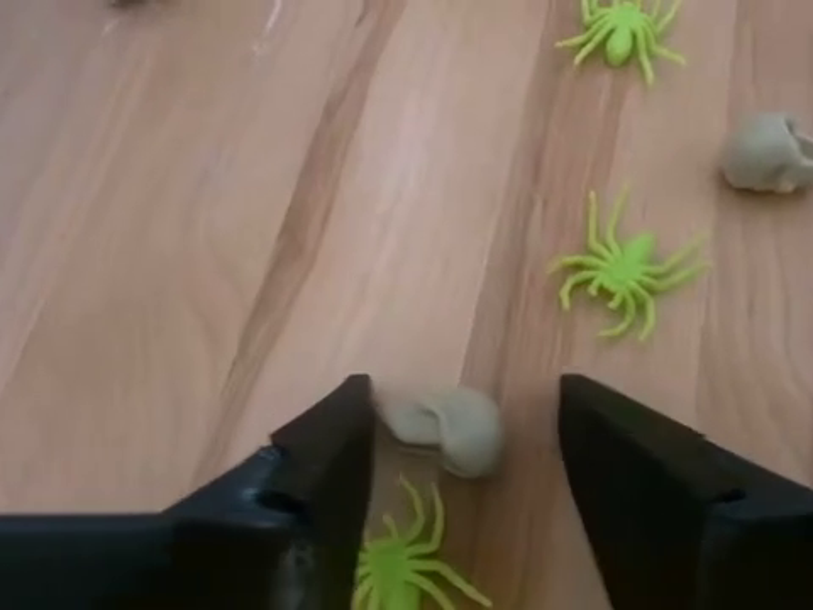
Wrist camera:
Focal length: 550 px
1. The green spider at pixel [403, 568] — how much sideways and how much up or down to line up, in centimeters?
left by 1.0 centimeters and down by 2.3 centimeters
